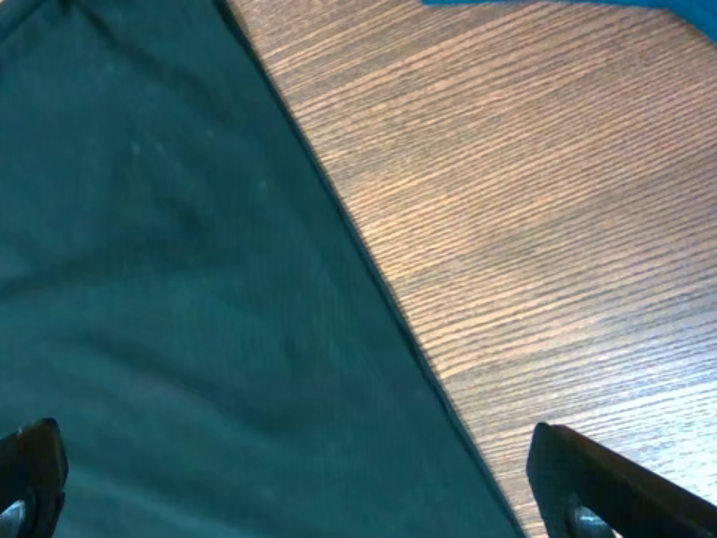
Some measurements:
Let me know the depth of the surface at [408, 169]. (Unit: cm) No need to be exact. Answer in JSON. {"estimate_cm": 22}
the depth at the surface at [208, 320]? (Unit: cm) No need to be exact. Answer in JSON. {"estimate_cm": 24}
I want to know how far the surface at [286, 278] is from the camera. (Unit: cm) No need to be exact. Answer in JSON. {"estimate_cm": 23}
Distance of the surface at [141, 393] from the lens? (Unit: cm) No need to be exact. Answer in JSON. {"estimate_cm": 24}
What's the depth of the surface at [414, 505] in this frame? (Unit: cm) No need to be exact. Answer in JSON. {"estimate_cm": 23}
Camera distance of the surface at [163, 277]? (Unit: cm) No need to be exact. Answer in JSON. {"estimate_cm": 24}
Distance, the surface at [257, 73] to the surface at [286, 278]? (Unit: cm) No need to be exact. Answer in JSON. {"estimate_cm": 10}
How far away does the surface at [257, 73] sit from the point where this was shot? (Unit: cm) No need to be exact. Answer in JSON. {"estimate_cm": 22}
